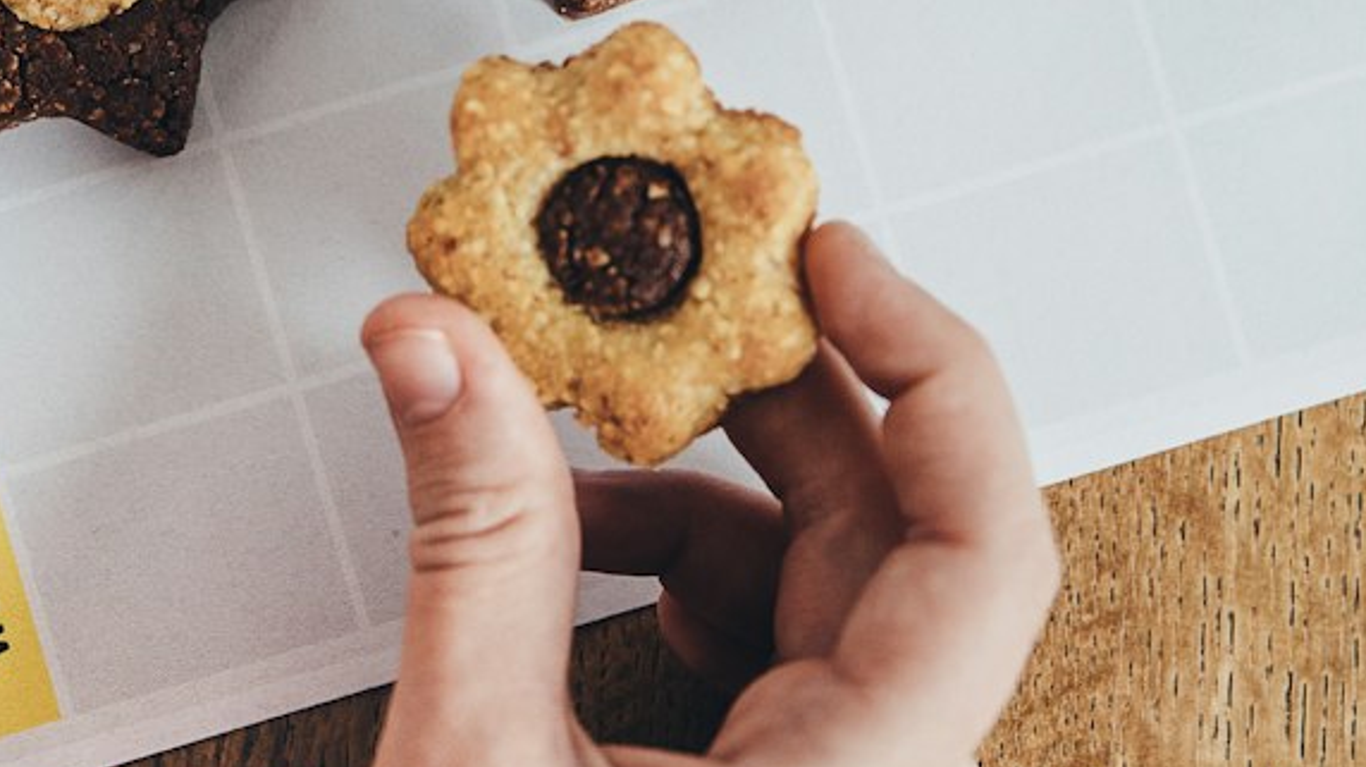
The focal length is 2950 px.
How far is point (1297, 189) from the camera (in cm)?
35.5
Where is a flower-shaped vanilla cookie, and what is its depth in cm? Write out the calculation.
Location: (624, 235)
Edge pixels: (490, 58), (743, 388)
Size in pixels = √((743 - 490)² + (388 - 58)²) = 416 px
True size ≈ 4.5 cm
Distance from the camera = focal length · true size / size in pixels = 2950 · 4.5 / 416 = 31.9 cm
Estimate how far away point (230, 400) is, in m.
0.353
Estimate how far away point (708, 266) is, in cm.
31.5
